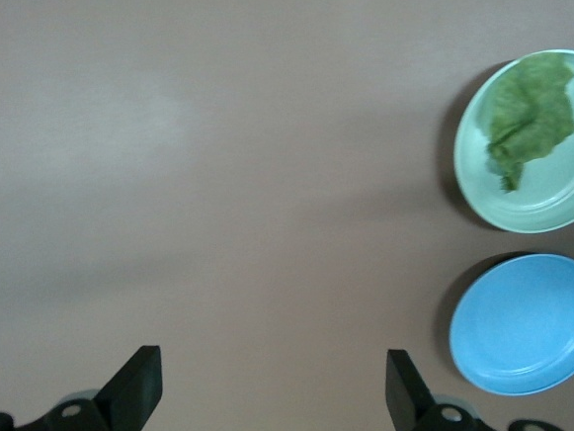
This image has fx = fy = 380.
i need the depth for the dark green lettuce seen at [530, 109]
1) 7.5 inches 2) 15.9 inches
2
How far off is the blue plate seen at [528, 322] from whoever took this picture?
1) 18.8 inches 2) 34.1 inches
1
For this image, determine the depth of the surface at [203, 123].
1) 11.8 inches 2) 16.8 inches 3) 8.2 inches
2
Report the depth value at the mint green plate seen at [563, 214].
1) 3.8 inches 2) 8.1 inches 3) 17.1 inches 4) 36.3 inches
3
